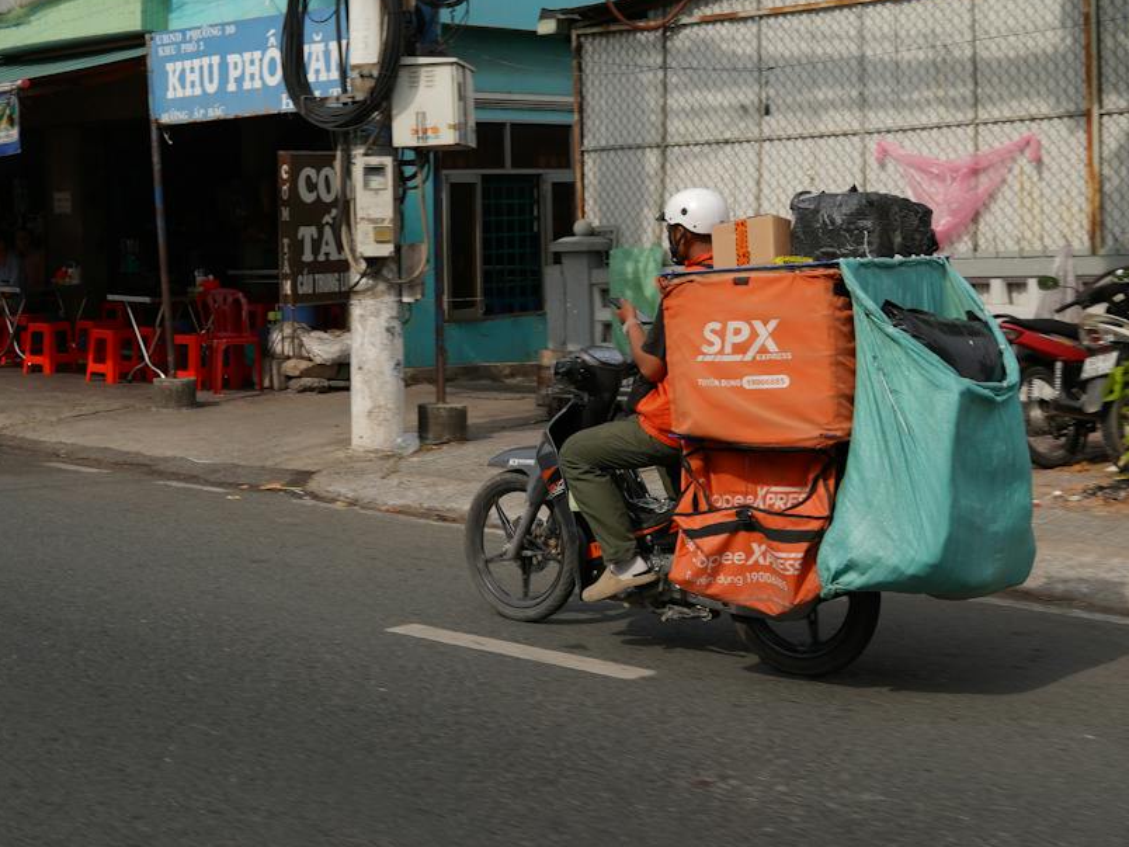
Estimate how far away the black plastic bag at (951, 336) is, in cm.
583.2
